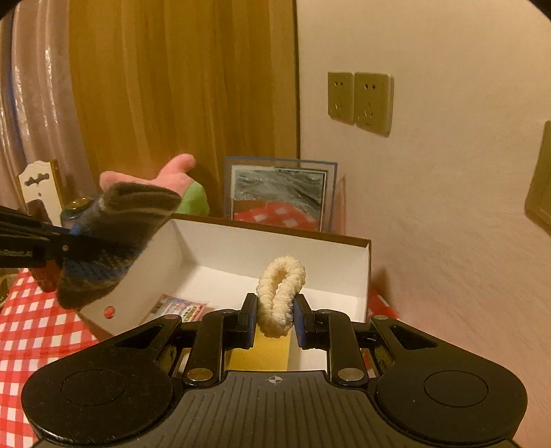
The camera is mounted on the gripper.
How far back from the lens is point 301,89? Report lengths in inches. Roughly 20in
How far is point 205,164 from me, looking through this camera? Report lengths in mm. Roughly 557mm
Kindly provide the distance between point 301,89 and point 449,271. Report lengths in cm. Roughly 48cm
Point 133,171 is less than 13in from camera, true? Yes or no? No
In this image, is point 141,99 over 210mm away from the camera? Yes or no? Yes
